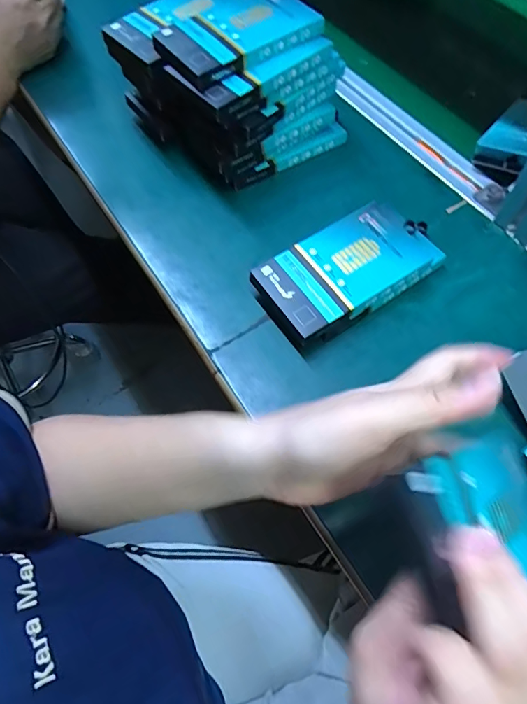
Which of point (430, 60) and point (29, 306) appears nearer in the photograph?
point (29, 306)

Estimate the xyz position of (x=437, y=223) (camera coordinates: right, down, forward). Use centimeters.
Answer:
(16.4, -12.0, 42.7)

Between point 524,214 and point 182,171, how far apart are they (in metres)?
0.329

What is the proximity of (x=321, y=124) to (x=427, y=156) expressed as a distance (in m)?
0.118

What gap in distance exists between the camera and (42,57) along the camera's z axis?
1.818 ft

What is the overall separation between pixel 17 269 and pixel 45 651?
1.996 ft

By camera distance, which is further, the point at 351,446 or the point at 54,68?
the point at 54,68

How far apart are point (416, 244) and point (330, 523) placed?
0.240m

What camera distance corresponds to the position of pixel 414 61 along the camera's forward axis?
1.022 m

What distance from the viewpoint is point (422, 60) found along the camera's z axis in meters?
1.013

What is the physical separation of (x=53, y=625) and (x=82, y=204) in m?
0.762

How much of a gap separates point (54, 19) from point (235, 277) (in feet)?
1.346

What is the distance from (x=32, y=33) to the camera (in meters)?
0.512

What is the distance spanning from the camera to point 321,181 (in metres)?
0.458

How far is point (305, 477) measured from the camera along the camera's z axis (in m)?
0.234

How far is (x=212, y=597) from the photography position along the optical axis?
1.490 ft

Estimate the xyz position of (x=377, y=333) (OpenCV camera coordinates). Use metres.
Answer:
(0.097, -0.016, 0.384)

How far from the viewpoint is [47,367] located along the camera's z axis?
1.101 m

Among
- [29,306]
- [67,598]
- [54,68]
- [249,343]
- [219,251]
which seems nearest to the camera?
[67,598]

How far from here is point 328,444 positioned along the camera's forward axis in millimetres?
217

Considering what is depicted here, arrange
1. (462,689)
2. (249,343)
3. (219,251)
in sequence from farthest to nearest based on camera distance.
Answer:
(219,251) → (249,343) → (462,689)

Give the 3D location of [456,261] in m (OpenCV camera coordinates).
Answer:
(0.174, -0.081, 0.409)

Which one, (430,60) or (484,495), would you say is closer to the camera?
(484,495)
